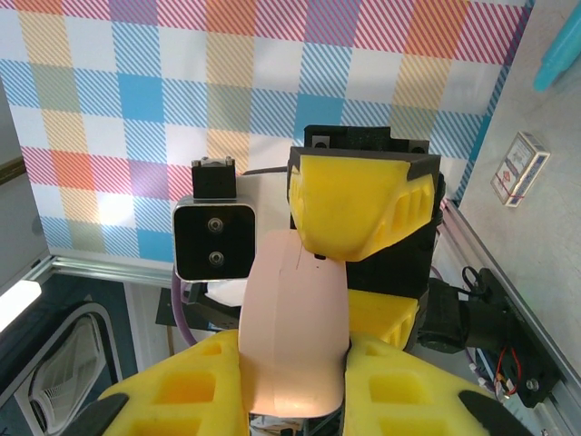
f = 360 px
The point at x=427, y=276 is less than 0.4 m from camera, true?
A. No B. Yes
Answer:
B
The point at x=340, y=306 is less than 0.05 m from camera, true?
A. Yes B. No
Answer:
B
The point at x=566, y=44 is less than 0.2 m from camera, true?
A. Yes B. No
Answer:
B
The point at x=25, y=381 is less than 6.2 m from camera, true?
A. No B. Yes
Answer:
B
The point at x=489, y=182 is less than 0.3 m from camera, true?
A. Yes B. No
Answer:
B
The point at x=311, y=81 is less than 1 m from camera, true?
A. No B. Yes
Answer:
B
